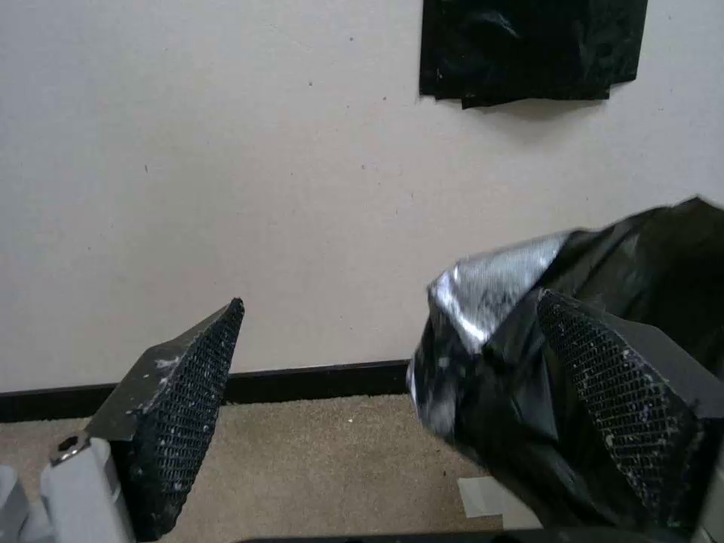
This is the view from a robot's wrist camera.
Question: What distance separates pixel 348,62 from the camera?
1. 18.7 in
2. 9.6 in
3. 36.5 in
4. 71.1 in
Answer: 1.

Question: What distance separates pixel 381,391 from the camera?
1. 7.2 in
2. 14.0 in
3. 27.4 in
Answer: 3.

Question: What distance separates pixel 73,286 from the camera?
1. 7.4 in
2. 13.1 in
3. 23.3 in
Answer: 3.

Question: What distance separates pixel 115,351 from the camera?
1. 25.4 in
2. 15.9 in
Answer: 1.

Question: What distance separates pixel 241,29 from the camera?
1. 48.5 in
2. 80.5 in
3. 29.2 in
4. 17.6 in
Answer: 4.

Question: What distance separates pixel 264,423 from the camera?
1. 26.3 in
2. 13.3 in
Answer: 1.

